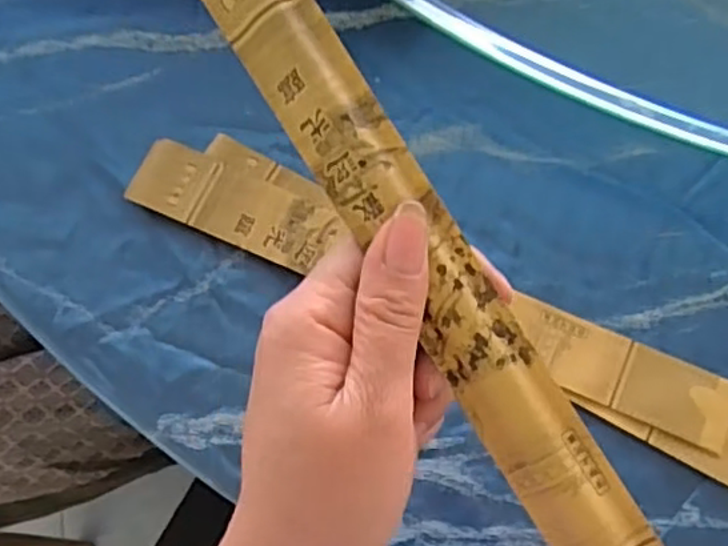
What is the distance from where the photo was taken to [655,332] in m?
0.331

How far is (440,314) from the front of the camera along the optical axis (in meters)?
0.229

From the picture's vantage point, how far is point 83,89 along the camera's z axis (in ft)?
1.191

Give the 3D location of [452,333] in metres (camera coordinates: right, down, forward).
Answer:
(0.026, 0.018, 0.228)

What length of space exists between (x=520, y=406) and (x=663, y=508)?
0.399 ft

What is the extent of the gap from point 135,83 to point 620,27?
227mm

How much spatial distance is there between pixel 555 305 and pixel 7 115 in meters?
0.257

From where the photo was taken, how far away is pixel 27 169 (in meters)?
0.347

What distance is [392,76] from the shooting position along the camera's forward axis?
0.370 meters

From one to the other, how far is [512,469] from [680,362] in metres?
0.127

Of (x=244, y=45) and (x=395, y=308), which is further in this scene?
(x=244, y=45)

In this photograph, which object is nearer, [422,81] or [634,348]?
[634,348]

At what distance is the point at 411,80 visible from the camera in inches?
14.64

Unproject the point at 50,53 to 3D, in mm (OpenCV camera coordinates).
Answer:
(-146, -102, 371)

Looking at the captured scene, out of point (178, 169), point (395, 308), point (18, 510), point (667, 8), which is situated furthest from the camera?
point (18, 510)

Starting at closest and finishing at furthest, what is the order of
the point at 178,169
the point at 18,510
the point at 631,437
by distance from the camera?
1. the point at 631,437
2. the point at 178,169
3. the point at 18,510

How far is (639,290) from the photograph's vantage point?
337 millimetres

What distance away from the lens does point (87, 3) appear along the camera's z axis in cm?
38.9

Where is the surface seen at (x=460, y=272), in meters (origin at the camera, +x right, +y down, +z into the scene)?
(0.028, 0.000, 0.230)

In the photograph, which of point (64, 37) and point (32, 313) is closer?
point (32, 313)

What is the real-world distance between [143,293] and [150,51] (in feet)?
0.394

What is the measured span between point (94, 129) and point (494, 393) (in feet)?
0.746

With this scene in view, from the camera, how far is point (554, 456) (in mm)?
223
